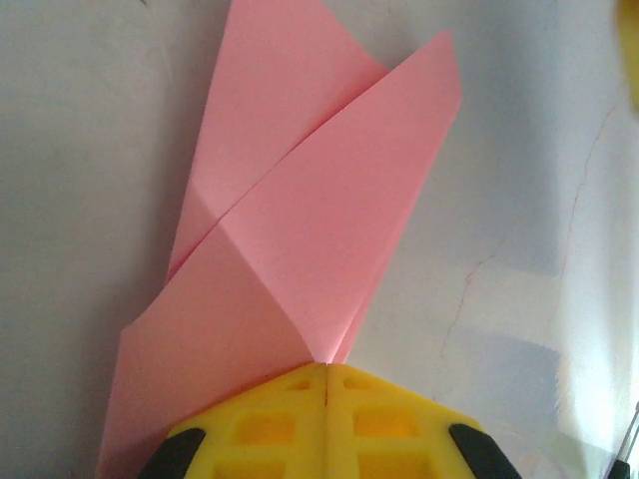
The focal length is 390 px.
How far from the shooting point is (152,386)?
2.71 inches

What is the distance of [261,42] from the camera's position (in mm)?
76

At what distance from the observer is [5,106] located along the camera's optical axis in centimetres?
5.2

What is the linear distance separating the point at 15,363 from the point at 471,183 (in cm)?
13.1

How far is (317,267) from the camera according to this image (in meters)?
0.093

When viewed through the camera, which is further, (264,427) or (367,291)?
(367,291)

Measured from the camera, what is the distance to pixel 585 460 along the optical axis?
0.290 meters

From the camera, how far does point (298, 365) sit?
0.091 meters

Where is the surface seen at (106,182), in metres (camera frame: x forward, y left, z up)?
(0.061, 0.033, 0.009)

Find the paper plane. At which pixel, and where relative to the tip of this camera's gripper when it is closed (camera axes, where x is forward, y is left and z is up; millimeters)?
[300,249], offset (-5, 6, 32)

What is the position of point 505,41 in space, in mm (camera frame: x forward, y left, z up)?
(143, -68, 73)

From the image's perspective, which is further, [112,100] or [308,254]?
[308,254]

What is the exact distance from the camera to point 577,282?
0.232 m

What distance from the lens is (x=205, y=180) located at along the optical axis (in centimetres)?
7.2

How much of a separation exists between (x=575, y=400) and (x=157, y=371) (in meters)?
0.284

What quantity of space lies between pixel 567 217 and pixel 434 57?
0.481ft

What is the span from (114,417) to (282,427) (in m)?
0.028

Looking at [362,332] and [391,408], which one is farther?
[362,332]
